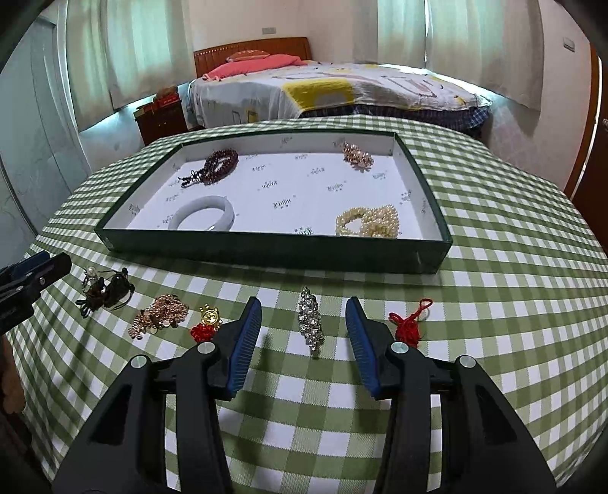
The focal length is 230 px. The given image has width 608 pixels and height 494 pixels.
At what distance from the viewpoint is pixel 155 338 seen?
132 mm

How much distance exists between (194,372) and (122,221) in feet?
0.814

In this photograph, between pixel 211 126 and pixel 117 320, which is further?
pixel 211 126

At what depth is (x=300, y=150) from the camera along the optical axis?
0.999 feet

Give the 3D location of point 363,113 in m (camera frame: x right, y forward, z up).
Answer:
(0.177, 0.614, 0.397)

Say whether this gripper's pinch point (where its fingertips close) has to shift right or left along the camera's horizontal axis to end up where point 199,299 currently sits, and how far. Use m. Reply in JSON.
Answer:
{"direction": "left", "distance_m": 0.077}

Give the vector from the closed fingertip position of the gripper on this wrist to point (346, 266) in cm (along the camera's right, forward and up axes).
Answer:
(2.8, 3.1, 2.2)

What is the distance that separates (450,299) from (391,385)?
109mm

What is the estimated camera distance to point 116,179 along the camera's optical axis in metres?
0.354

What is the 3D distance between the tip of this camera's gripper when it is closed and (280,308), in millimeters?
26

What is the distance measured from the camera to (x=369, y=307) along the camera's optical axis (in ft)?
0.471

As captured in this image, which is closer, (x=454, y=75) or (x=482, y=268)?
(x=482, y=268)

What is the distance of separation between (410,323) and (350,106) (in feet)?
2.149

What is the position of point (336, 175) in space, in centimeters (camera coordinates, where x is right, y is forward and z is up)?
(3.6, 25.7, 7.9)

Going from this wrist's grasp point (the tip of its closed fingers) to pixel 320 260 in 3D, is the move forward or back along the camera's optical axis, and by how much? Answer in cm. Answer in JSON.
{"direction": "forward", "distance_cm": 2.9}

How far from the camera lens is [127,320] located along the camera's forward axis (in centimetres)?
14.1

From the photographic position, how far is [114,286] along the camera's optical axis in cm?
15.1

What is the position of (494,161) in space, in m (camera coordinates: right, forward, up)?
(0.343, 0.298, 0.151)

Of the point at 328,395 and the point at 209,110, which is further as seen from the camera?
the point at 209,110

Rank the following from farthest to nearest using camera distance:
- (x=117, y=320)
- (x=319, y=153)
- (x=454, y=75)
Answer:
(x=454, y=75)
(x=319, y=153)
(x=117, y=320)

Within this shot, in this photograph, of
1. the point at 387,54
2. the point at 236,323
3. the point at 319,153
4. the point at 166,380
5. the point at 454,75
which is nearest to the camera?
the point at 166,380

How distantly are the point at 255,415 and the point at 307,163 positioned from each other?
268 mm

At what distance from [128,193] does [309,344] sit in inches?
10.59

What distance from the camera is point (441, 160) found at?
289 millimetres

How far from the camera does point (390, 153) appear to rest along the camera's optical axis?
0.286m

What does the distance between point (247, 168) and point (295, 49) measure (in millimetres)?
2781

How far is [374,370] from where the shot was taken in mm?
69
